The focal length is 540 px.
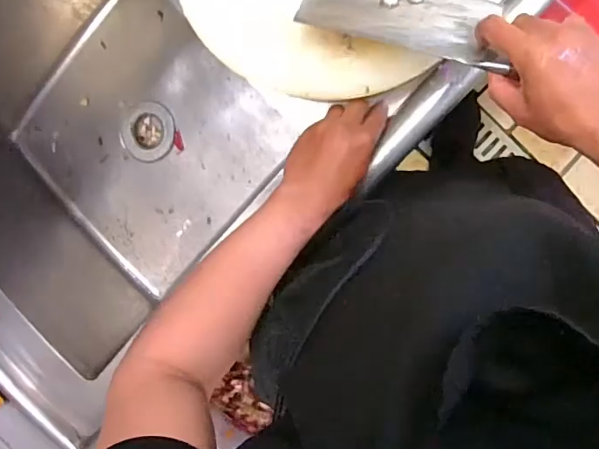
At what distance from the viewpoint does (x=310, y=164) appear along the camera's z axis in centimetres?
54.4

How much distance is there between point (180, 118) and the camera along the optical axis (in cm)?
102.8

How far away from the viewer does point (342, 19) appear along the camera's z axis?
490mm

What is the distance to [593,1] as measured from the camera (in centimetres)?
80.2

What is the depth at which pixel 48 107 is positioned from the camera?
3.460 ft

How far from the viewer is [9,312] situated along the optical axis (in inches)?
30.96

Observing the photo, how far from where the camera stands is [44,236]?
44.35 inches

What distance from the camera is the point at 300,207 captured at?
0.53 meters
